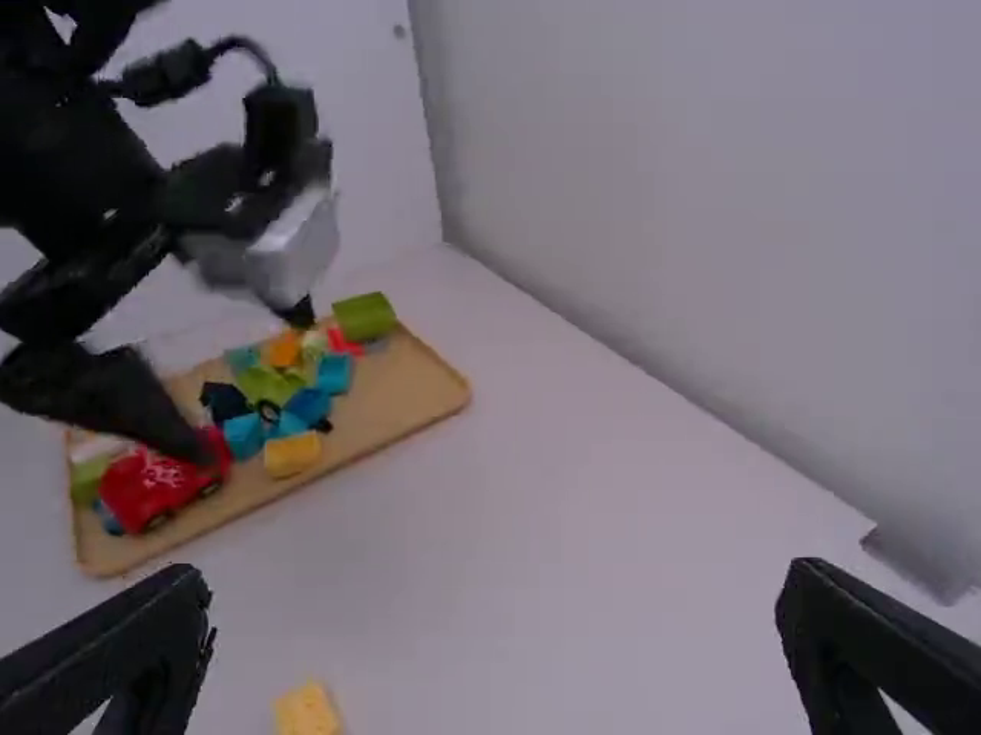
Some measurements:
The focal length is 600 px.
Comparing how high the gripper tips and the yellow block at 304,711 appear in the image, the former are higher.
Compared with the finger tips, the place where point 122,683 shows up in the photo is lower.
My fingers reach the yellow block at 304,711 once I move 12 cm to the left, 28 cm down and 18 cm forward.
